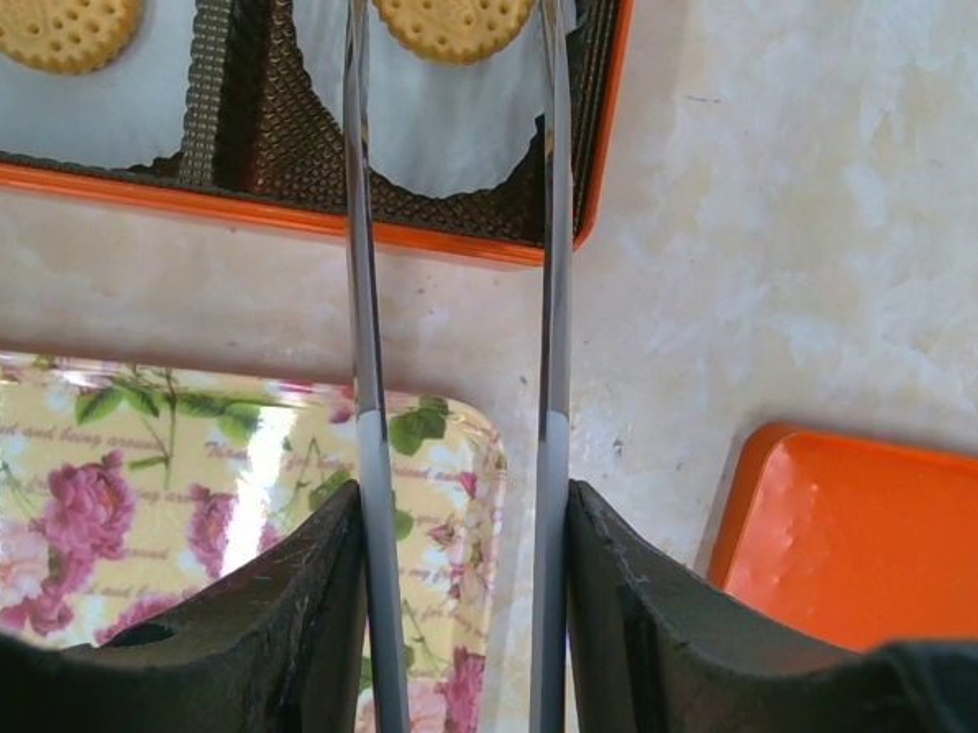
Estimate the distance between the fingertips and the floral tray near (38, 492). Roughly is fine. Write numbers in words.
One hundred sixty-eight millimetres.
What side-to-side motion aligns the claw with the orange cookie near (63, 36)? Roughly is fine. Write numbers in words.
One hundred twenty-one millimetres to the left.
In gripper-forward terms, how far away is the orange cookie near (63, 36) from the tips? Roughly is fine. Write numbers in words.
One hundred thirty-two millimetres.
